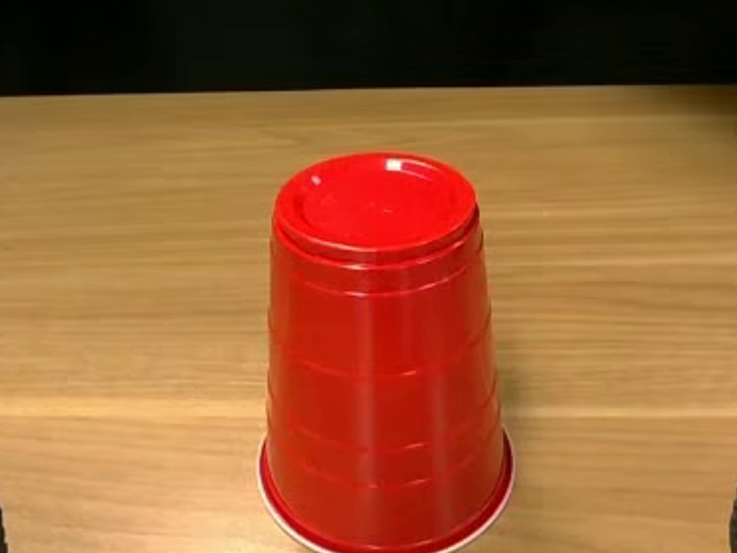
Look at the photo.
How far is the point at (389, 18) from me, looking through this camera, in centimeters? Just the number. 63.2
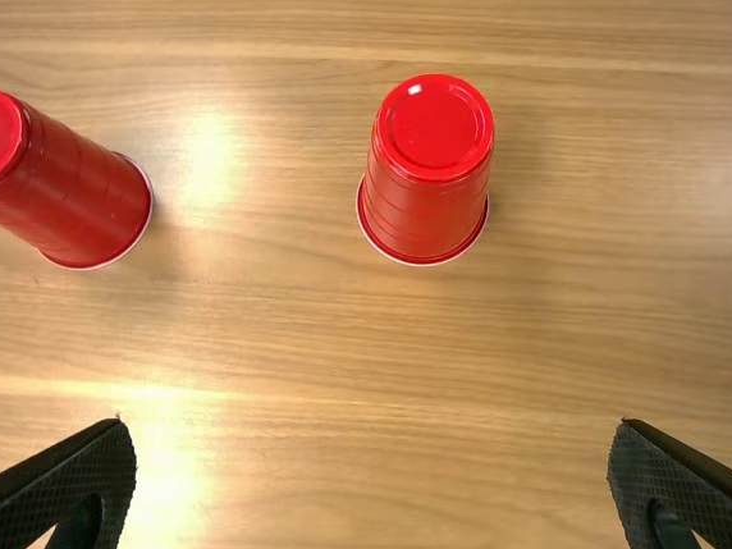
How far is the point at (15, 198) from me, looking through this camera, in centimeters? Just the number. 28.4
